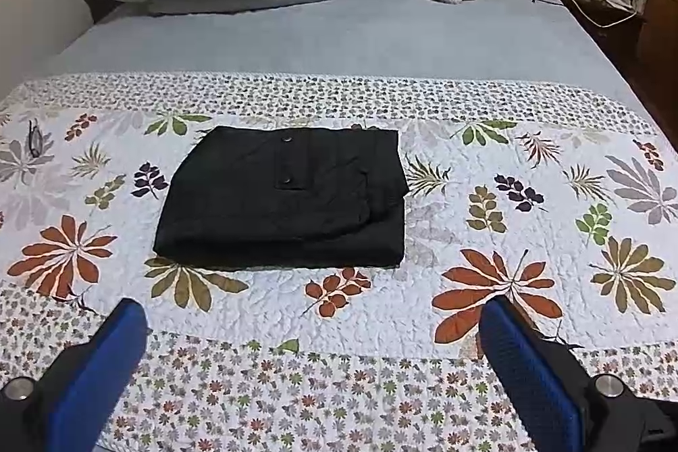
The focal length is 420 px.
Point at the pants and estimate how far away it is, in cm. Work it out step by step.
Position in the image: (285, 197)
Endpoints: (166, 197), (404, 199)
Apparent span = √((404 - 166)² + (199 - 197)²) = 238 px
Actual span ≈ 33.1 cm
Distance from the camera = focal length × actual span / apparent span = 420 × 33.1 / 238 = 58.4 cm
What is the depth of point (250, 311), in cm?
44.6
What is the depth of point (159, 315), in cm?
44.2
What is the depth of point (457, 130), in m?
0.687
